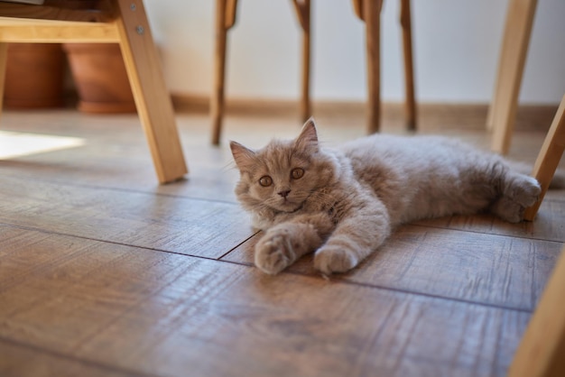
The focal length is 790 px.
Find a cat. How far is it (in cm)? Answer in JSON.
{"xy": [365, 194], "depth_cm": 95.2}
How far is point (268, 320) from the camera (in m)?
0.735
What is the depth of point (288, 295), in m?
0.780
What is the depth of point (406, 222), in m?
1.011
